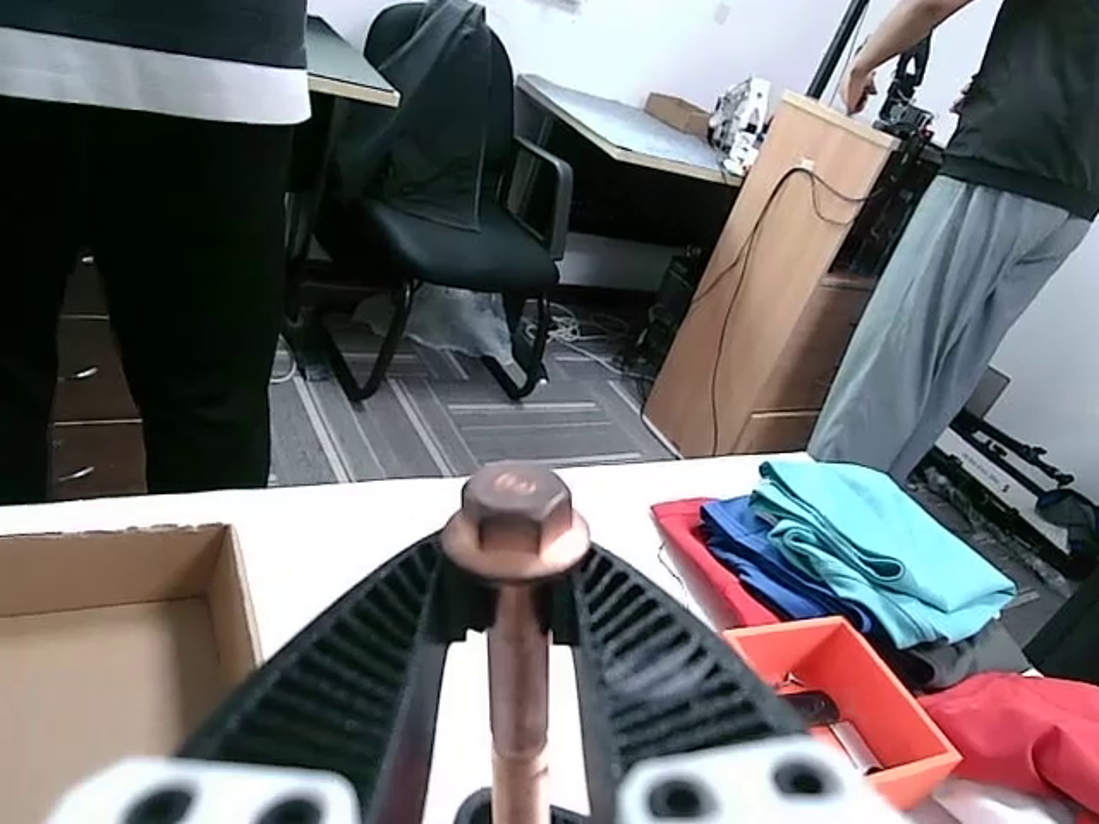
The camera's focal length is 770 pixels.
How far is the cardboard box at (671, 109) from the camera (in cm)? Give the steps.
Physical span ≈ 19.8 cm
Endpoints: (648, 98), (708, 128)
Span in the image = √((708 − 648)² + (128 − 98)²) = 67 px
Depth = focal length × physical span / span in the image = 770 × 19.8 / 67 = 227.6 cm
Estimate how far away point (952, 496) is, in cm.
227.4
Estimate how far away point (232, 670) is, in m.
0.363
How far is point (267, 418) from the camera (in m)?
1.024
